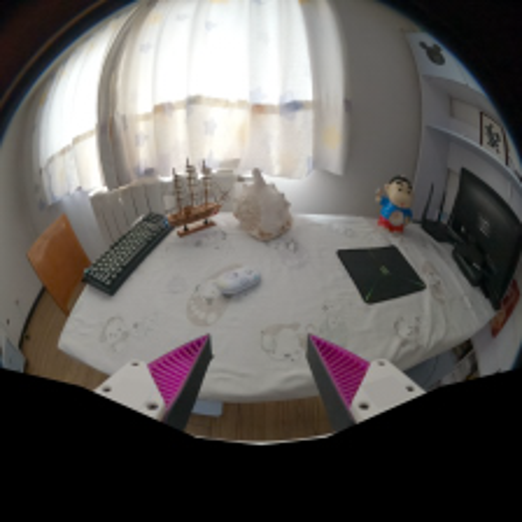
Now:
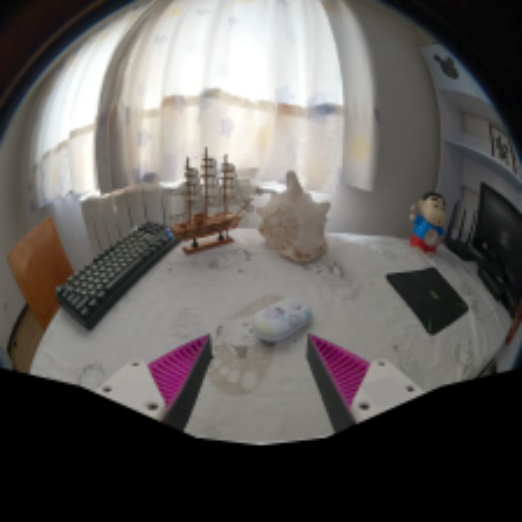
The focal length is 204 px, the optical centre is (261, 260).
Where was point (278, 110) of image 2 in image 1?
[252, 110]
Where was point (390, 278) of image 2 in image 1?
[340, 253]
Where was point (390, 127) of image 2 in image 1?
[364, 114]
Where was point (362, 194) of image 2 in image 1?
[335, 178]
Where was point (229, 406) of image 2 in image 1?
[197, 333]
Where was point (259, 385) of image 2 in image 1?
[217, 321]
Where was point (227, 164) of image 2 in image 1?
[205, 167]
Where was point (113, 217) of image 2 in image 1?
[119, 208]
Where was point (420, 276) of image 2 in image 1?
[375, 253]
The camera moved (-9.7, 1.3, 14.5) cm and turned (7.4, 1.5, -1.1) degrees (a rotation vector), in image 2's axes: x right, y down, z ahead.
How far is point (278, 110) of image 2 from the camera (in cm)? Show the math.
Match in image 1: (252, 110)
Lens distortion: too large to triangulate
Estimated depth ~ 54.0 cm
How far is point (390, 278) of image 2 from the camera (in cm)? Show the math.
Match in image 1: (340, 253)
Lens distortion: too large to triangulate
Estimated depth ~ 42.0 cm
